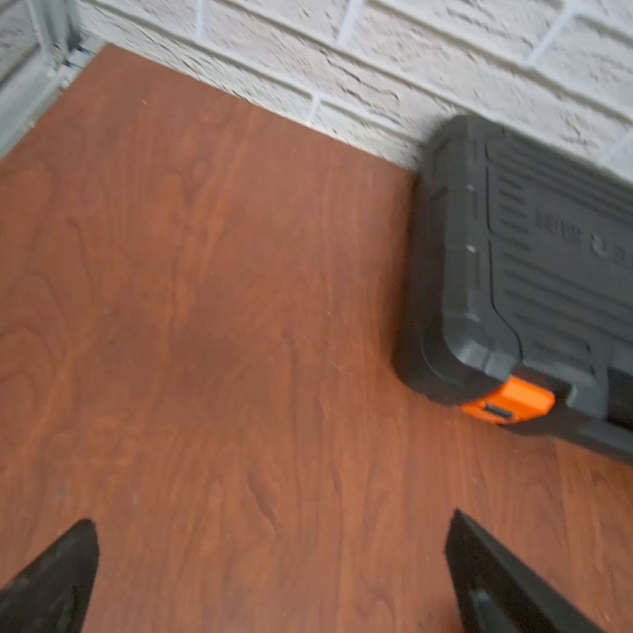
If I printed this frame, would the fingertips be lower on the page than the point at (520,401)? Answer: yes
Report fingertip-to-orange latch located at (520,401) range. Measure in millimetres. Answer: 232 millimeters
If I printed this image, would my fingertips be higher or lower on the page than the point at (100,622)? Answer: higher
